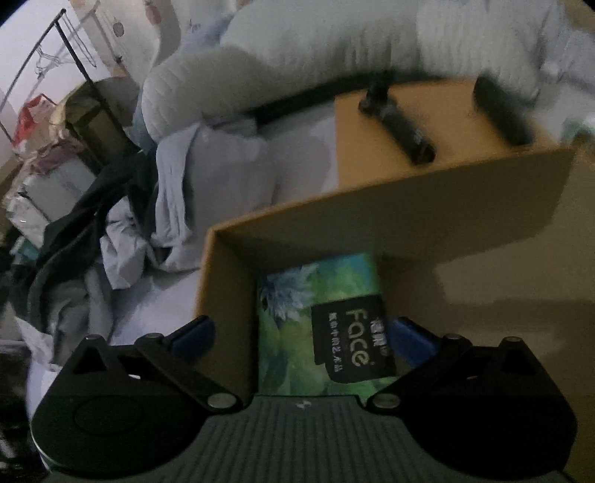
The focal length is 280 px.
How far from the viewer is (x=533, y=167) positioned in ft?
0.435

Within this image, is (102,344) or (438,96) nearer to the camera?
(102,344)

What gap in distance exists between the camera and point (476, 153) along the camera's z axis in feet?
0.767

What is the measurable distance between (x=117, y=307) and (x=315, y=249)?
1.090ft

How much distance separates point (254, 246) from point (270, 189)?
0.182 meters

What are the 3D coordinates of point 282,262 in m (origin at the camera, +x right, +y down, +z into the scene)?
(-0.017, 0.006, 0.203)

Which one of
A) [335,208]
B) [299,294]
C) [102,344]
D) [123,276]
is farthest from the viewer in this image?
[123,276]

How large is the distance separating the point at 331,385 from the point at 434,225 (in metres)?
0.126

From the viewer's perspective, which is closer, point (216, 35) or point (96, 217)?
point (96, 217)

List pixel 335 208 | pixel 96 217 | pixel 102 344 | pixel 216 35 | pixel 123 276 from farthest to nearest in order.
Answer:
pixel 216 35 > pixel 96 217 > pixel 123 276 > pixel 335 208 > pixel 102 344

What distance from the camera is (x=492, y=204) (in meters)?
0.163

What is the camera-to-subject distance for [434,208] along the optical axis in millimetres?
166

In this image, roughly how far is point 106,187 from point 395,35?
1.806 ft

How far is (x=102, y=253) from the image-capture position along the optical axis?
317mm

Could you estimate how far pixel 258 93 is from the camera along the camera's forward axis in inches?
16.86

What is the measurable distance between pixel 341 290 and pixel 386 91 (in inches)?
10.15

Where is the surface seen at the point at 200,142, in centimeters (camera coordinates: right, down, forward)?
(-12.7, -13.4, 29.6)

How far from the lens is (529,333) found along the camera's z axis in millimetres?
159

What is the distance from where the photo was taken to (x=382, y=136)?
11.63 inches

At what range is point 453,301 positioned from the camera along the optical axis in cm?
20.0

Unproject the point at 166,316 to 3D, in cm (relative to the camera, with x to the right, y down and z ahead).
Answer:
(-16.6, 7.3, 29.4)

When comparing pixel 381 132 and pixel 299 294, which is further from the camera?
pixel 381 132

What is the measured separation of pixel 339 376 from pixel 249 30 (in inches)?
21.61
